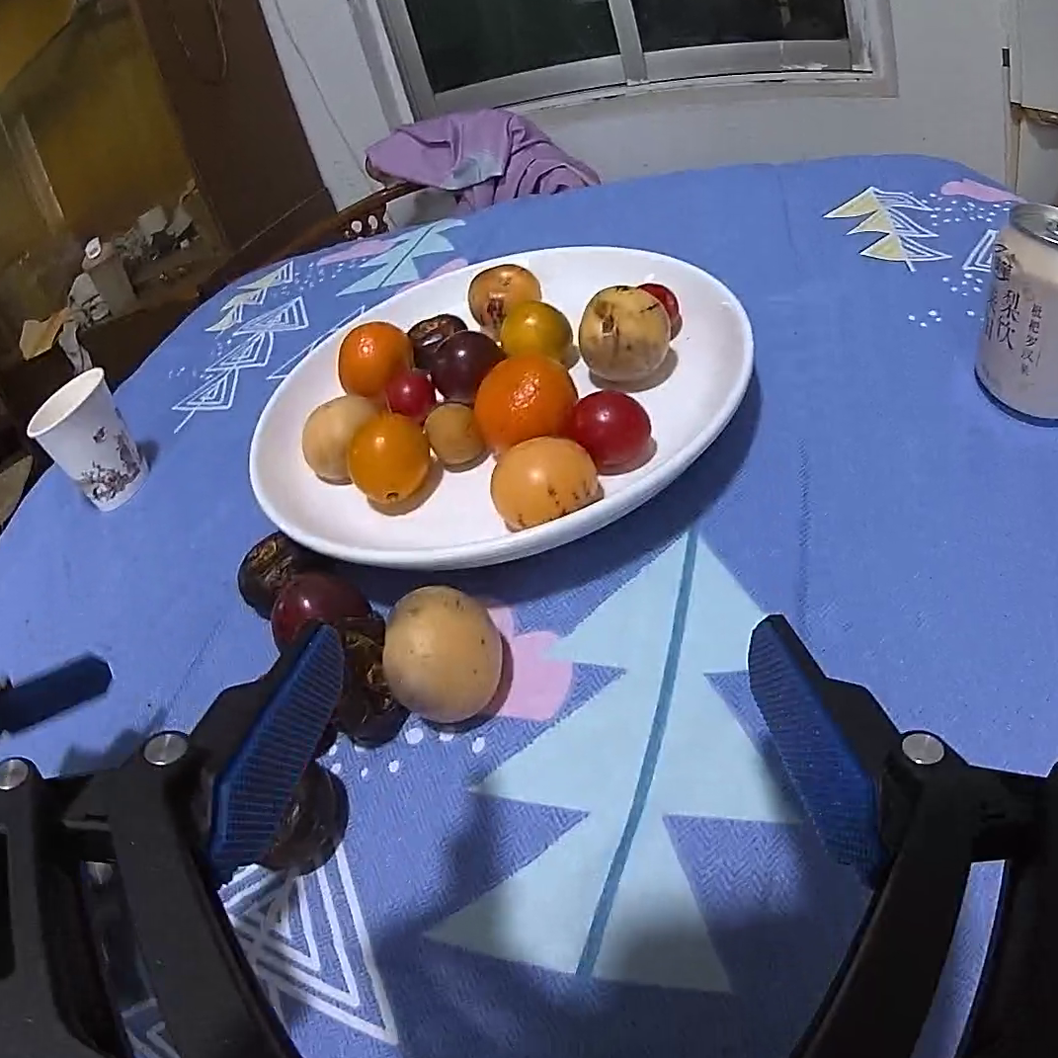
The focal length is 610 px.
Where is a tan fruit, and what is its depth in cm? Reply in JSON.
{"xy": [444, 655], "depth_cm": 17.6}
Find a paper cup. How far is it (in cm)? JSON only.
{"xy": [91, 433], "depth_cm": 32.1}
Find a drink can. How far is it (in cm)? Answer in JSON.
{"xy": [1044, 314], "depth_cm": 18.7}
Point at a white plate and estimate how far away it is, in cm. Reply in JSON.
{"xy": [703, 304], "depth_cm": 30.7}
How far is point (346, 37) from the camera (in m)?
1.104
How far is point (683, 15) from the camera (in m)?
1.072
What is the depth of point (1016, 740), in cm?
13.1
